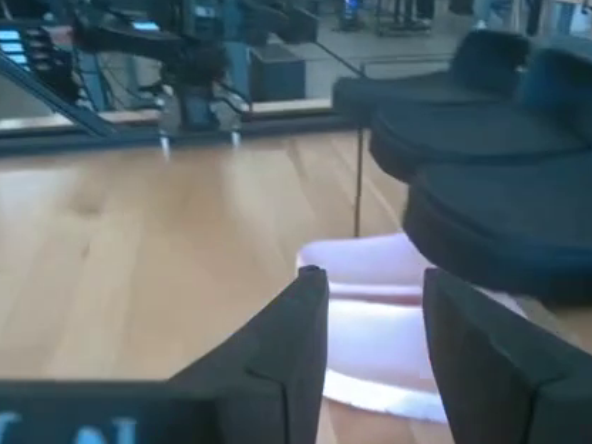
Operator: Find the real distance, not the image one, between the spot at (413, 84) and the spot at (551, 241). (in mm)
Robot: 234 millimetres
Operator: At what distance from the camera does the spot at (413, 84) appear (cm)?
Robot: 37.1 centimetres
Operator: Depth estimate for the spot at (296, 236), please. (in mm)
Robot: 493 millimetres
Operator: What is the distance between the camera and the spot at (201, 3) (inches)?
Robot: 21.6 inches
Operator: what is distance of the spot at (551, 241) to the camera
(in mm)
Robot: 169 millimetres
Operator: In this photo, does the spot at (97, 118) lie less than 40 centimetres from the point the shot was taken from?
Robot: no
